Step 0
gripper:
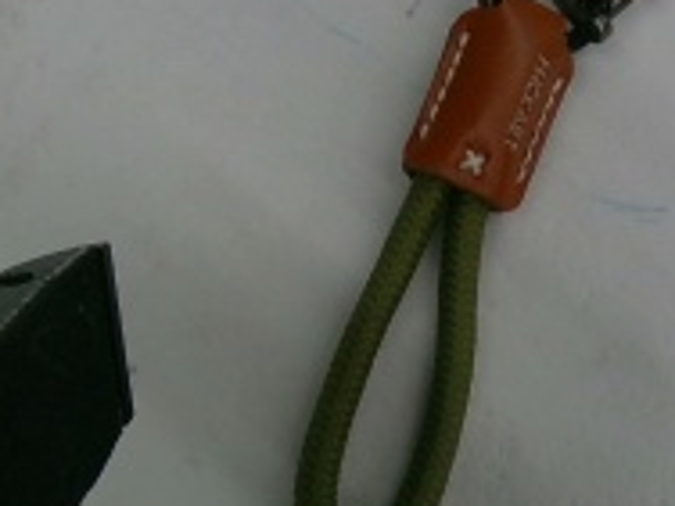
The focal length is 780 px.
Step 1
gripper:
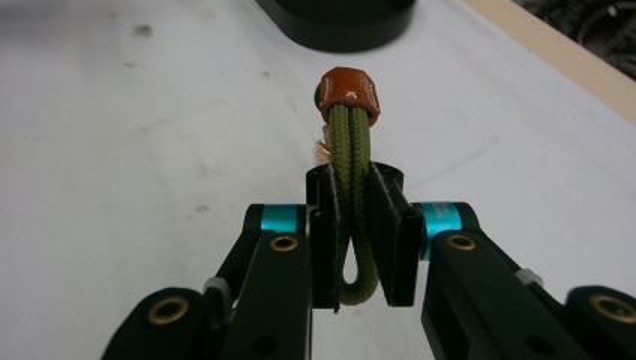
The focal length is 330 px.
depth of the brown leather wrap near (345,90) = 10.7 centimeters
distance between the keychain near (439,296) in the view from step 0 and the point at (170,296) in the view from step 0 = 5.0 centimeters
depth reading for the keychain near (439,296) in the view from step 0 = 13.8 centimeters
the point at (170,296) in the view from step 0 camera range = 14.8 centimeters
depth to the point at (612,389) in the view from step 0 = 13.7 centimeters
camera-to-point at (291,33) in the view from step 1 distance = 32.7 centimeters
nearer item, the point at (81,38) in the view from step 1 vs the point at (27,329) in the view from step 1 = The point at (27,329) in the view from step 1
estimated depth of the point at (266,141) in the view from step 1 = 26.5 centimeters
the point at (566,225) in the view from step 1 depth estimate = 22.2 centimeters
